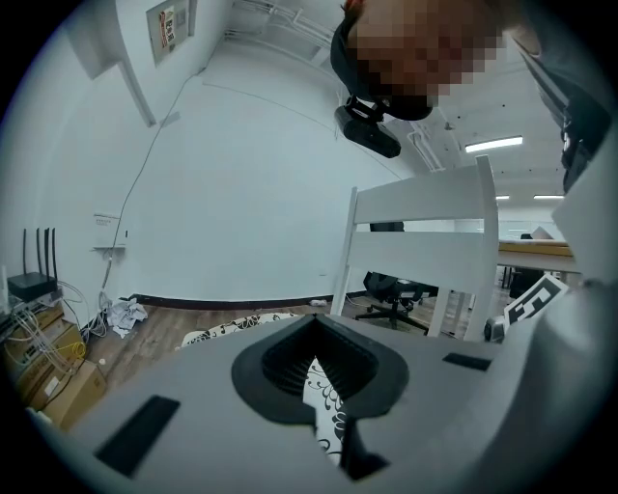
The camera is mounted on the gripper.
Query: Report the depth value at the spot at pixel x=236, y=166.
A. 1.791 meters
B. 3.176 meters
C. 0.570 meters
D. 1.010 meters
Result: D
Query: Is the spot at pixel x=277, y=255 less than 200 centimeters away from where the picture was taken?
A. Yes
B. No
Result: A
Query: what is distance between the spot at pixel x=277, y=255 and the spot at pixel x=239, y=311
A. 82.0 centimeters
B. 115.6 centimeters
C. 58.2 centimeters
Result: C
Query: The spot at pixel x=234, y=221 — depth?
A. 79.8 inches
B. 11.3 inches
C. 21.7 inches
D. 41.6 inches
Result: D
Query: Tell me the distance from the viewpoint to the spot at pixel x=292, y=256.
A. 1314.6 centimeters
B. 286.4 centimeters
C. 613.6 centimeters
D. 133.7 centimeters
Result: D
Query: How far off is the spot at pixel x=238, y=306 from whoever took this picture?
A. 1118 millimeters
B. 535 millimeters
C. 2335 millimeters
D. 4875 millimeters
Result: A
